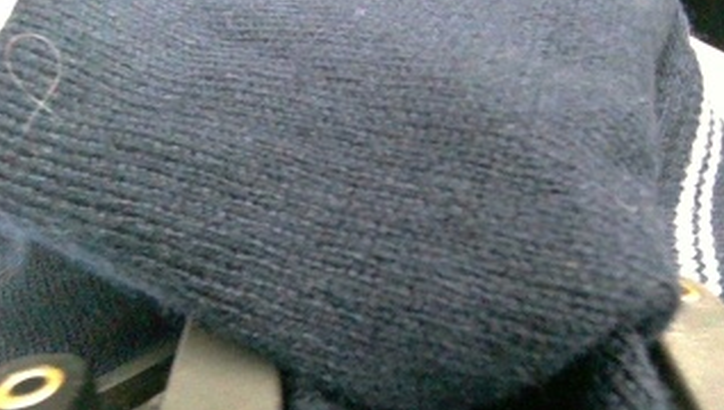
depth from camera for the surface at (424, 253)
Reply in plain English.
The surface at (424, 253) appears at a camera distance of 6.2 centimeters.
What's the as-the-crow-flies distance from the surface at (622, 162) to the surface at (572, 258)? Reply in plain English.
The distance from the surface at (622, 162) to the surface at (572, 258) is 1.7 centimeters.
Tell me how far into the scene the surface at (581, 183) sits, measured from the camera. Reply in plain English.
The z-distance from the camera to the surface at (581, 183) is 6.1 centimeters.
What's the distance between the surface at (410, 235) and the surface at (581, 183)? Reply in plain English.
The real-world distance between the surface at (410, 235) and the surface at (581, 183) is approximately 2.3 centimeters.
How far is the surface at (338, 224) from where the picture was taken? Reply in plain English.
Looking through the camera, the surface at (338, 224) is about 6.5 centimeters away.
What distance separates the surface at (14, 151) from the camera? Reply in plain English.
Along the camera's viewing axis, the surface at (14, 151) is 7.1 centimeters out.
